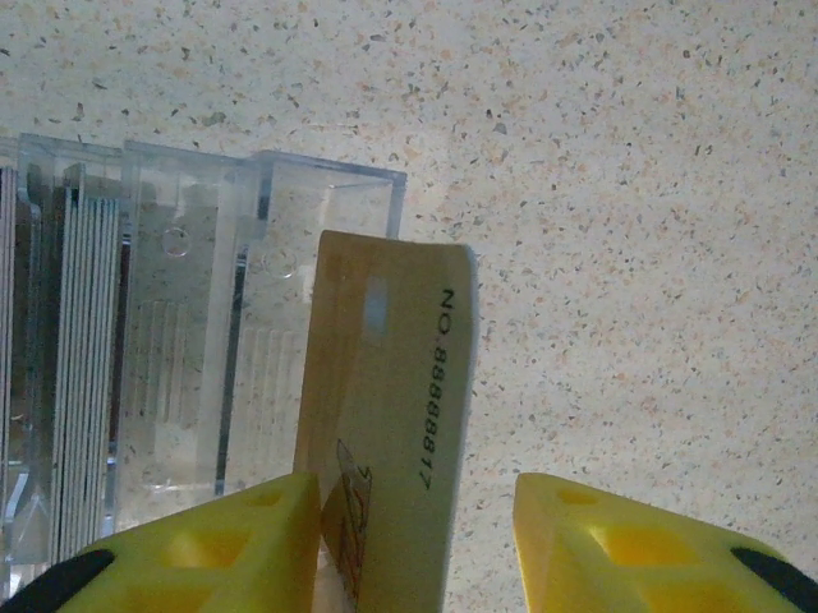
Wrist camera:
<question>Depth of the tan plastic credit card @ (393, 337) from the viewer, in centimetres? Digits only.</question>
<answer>8.0</answer>
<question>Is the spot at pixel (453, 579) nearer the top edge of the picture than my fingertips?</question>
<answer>no</answer>
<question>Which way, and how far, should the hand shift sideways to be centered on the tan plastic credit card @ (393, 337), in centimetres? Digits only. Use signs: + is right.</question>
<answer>-0.4</answer>
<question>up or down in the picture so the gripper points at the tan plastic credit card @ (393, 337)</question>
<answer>up</answer>
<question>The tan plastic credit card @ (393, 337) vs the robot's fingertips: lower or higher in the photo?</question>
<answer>higher</answer>
